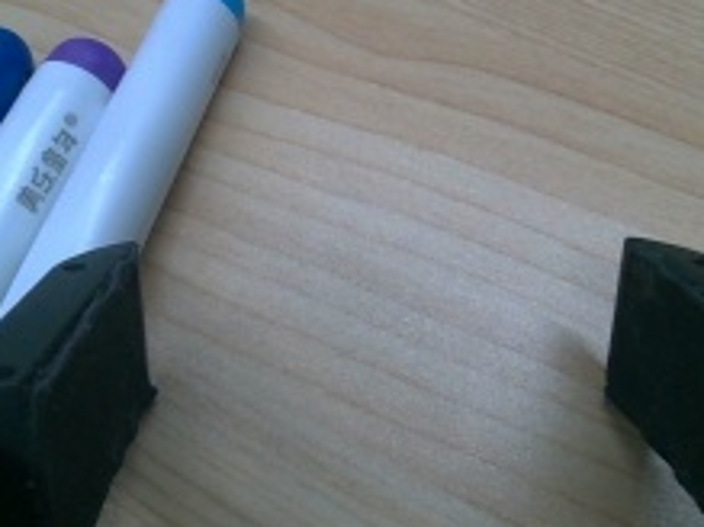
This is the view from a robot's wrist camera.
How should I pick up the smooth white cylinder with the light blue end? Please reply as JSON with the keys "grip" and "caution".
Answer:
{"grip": "hold it across the middle of its body", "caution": "it is round and smooth, so it may roll or slip"}
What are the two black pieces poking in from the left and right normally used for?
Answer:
Grasping and holding objects
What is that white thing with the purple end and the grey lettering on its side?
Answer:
It is a marker pen with a white body.
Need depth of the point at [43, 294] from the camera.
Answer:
73 millimetres.
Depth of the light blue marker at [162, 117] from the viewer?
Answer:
113 millimetres.
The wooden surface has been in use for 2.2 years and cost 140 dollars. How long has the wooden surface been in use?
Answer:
2.2 years
